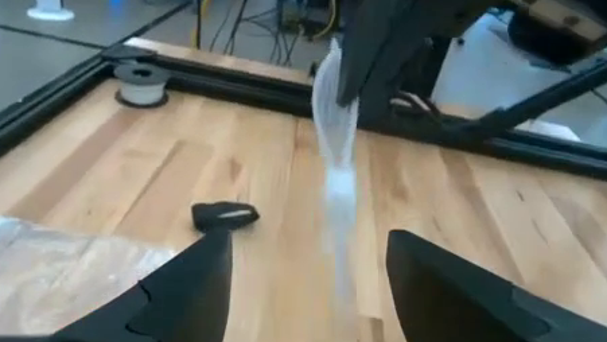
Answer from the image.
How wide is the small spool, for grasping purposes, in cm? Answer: 5.2
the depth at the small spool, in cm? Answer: 54.7
